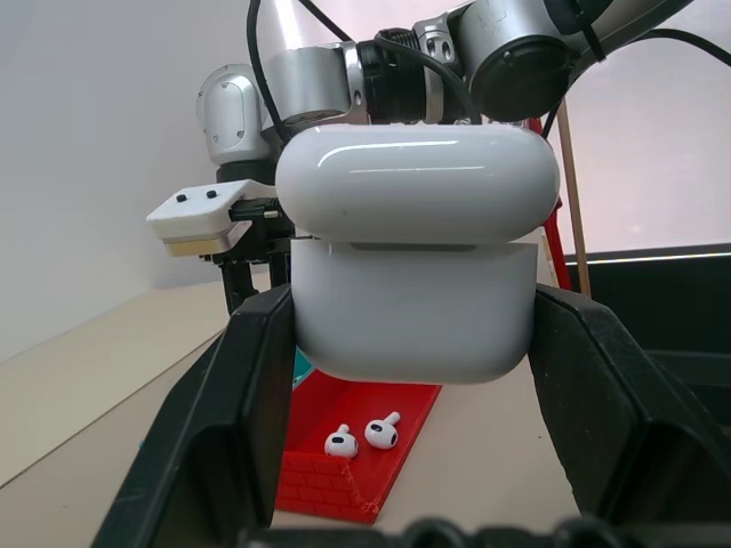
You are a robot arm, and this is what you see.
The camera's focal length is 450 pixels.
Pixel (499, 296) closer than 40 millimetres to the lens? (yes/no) No
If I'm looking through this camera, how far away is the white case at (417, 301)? 87 millimetres
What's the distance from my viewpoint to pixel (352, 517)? 196 millimetres
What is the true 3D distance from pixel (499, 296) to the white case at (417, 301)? 15 millimetres
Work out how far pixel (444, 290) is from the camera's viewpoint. 86 millimetres
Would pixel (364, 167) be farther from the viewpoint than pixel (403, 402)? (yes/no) No
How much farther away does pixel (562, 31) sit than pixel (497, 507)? 82 millimetres
